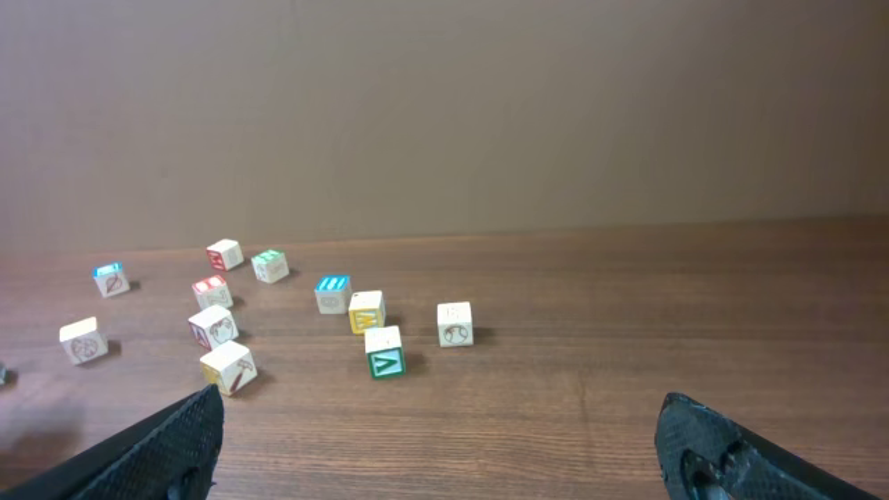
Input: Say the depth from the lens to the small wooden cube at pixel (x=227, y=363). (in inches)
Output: 14.5
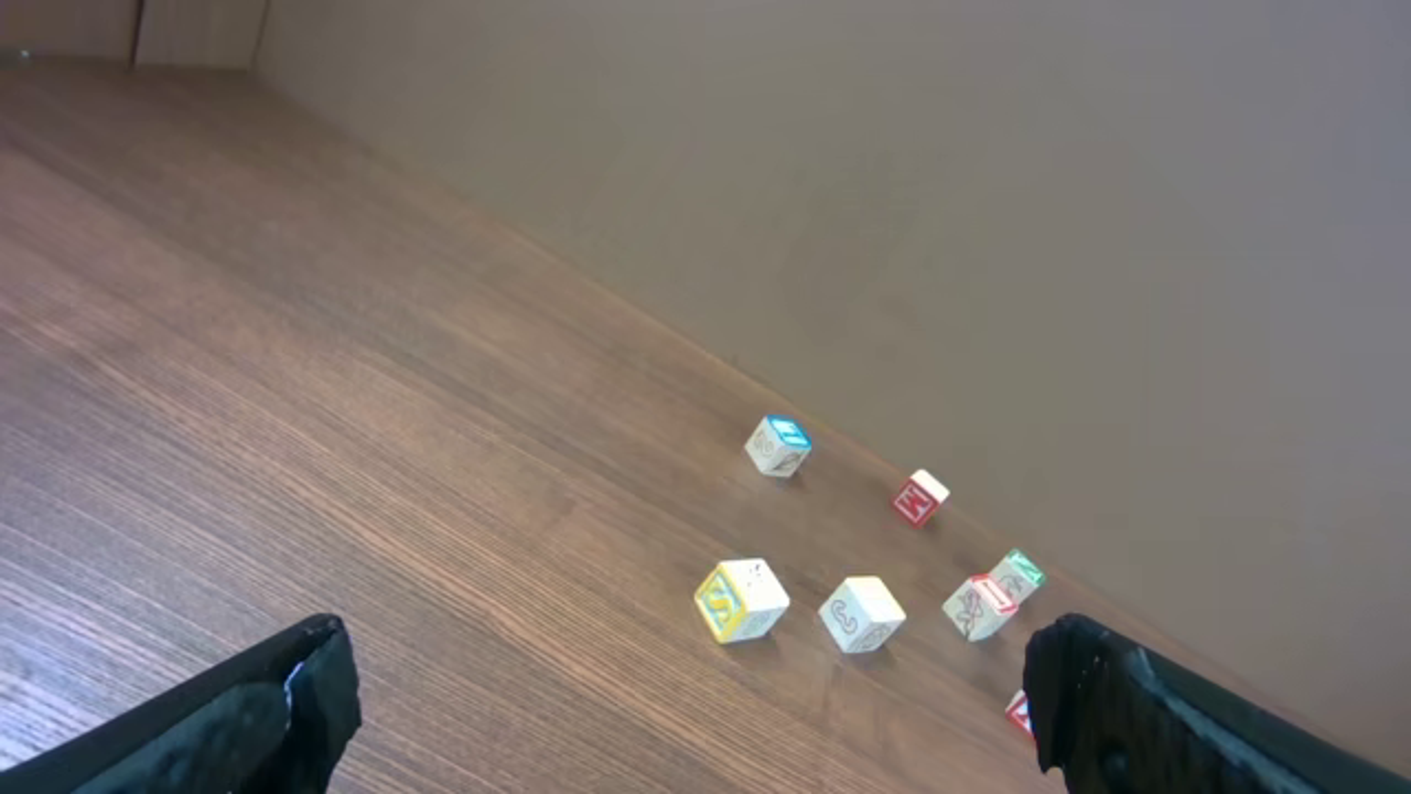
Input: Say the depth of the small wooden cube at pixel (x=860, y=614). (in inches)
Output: 15.1
